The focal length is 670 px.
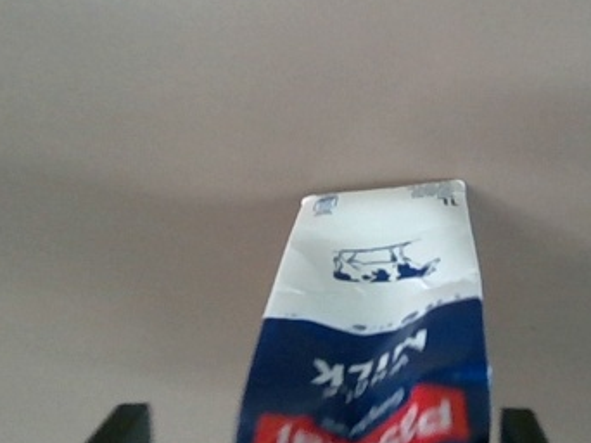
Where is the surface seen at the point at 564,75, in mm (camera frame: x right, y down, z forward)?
(115, -63, 273)

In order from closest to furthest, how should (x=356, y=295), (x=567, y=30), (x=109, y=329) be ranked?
(x=356, y=295) → (x=567, y=30) → (x=109, y=329)

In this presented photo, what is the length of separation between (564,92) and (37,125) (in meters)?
0.245

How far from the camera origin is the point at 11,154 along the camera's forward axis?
0.341 m

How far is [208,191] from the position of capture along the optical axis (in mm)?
327

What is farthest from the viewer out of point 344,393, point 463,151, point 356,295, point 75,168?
point 75,168

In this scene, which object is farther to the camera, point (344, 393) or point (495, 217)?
point (495, 217)

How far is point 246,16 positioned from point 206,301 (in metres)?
0.143

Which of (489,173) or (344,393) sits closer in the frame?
(344,393)

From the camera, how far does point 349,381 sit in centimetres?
17.1

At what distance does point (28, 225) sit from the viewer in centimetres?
35.4

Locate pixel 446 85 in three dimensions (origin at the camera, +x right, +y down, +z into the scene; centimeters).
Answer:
(6.6, -6.0, 28.6)

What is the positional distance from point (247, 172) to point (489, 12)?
131 millimetres

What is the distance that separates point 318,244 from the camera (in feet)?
0.835

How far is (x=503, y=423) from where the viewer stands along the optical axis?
5.48 inches

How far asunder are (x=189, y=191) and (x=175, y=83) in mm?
51

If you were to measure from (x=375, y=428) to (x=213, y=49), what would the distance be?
201 millimetres

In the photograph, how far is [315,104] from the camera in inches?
11.84

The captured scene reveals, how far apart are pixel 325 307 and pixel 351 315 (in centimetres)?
1.1

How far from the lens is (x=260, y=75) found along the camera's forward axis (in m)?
0.301

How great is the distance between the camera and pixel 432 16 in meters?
0.277

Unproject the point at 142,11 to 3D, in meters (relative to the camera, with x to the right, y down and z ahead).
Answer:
(-0.067, -0.094, 0.302)

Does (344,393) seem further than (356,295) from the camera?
No
